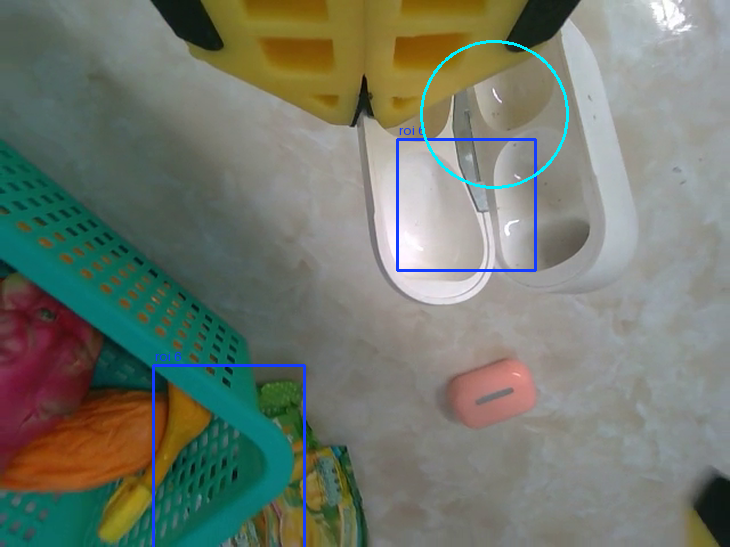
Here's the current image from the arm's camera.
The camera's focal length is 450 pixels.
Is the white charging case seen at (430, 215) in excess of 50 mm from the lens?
Yes
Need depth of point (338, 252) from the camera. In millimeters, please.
286
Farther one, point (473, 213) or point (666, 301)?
point (666, 301)
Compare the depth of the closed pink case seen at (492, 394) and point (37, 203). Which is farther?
closed pink case seen at (492, 394)
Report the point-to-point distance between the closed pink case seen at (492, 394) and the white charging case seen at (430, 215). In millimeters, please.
254
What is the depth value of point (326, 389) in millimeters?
329
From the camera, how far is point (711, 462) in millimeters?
374
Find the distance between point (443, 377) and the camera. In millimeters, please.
328
